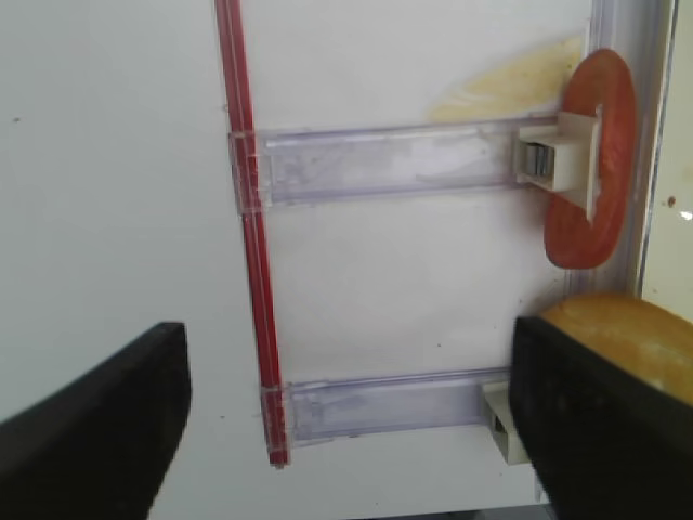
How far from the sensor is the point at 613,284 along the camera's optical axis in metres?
0.28

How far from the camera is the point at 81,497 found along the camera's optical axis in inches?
2.98

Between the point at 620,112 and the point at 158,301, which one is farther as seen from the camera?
the point at 158,301

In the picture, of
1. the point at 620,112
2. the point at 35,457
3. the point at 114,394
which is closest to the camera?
the point at 35,457

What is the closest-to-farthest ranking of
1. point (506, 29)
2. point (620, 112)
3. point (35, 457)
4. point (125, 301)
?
point (35, 457), point (620, 112), point (506, 29), point (125, 301)

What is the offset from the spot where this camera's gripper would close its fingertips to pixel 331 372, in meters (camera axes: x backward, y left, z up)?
(-0.169, 0.010, -0.047)

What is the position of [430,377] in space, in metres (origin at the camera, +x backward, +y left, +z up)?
(-0.294, -0.046, -0.079)

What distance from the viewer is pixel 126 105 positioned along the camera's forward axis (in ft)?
0.79

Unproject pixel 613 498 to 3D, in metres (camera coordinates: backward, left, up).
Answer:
(-0.080, -0.040, -0.039)

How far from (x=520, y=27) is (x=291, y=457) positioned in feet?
0.84

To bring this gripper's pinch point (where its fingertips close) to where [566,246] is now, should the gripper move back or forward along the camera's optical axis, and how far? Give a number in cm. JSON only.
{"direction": "forward", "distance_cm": 11.1}

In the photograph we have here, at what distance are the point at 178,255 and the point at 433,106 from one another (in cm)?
14.4

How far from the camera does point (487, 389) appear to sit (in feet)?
0.95

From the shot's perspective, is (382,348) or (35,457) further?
(382,348)

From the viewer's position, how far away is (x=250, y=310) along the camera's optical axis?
0.904 ft

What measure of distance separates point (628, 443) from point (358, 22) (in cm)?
20.4

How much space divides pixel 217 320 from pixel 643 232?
21.6 centimetres

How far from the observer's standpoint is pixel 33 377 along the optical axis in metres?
0.28

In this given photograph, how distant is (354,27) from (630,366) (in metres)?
0.20

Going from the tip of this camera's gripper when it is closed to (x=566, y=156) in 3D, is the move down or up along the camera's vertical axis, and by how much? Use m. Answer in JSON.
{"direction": "up", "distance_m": 0.059}

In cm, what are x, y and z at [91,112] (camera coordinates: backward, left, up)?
(-24.1, 11.5, 5.5)

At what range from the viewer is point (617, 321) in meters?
0.24

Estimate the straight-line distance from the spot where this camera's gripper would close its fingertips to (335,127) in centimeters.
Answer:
15.0

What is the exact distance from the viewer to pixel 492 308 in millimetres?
283

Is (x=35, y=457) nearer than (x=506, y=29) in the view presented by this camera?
Yes

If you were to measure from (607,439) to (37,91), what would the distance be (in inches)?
9.98

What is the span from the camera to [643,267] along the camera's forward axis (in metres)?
0.28
